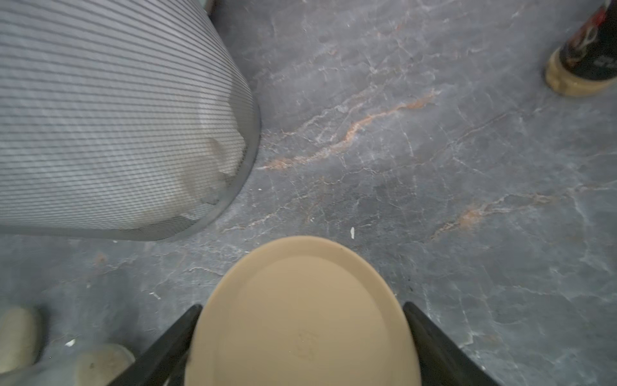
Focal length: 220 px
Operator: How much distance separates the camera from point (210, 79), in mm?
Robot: Maybe 156 mm.
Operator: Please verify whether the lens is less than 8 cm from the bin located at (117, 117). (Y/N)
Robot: N
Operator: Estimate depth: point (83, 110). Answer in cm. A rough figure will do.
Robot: It's 10 cm away.
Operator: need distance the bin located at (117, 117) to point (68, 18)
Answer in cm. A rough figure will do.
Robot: About 4 cm apart.
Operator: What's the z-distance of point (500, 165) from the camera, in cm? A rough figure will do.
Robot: 16 cm from the camera.
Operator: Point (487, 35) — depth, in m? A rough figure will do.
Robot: I'd say 0.19 m.
